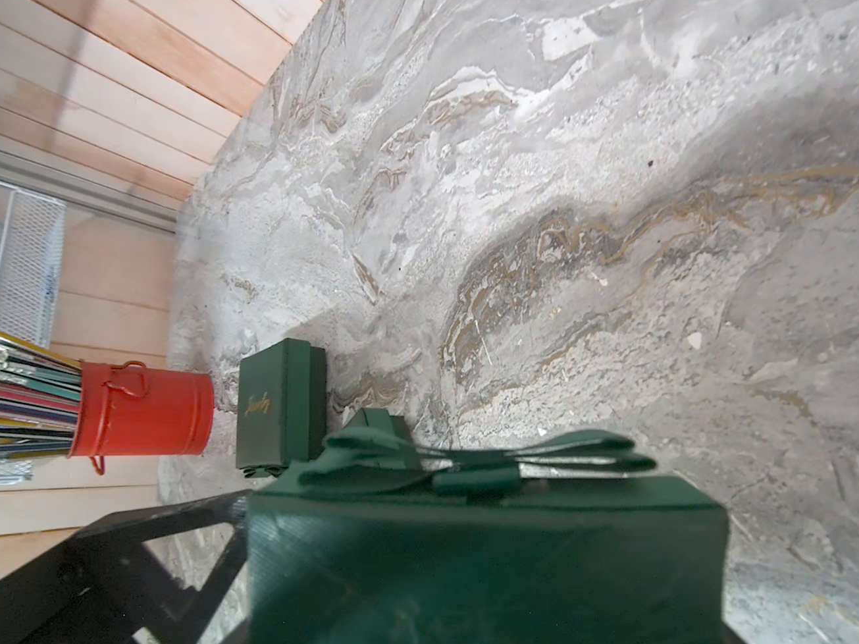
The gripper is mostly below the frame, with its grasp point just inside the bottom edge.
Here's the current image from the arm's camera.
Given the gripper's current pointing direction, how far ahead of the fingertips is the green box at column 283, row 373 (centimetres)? 22.1 centimetres.
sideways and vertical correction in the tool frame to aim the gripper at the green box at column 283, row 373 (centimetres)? Shift 14.7 centimetres to the left and 5.5 centimetres down.
